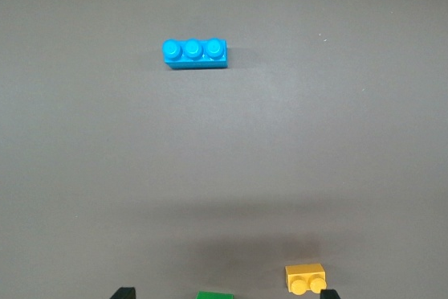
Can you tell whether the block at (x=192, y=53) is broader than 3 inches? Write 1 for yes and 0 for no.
0
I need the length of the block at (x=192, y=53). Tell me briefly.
About 3.7 inches.
